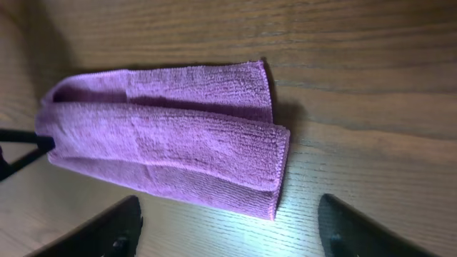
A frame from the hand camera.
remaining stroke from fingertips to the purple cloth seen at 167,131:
11.6 centimeters
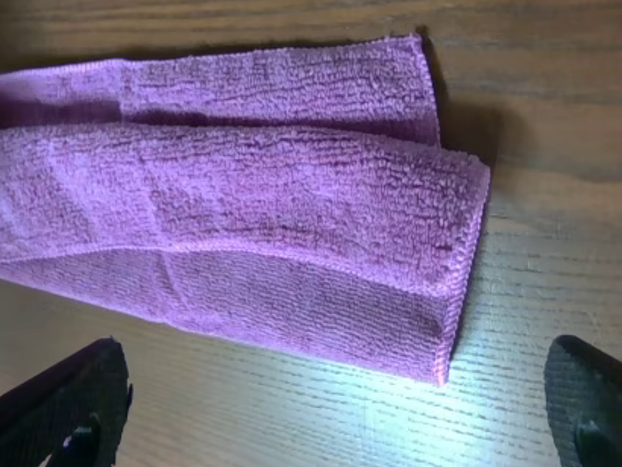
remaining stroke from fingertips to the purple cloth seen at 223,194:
11.2 centimeters
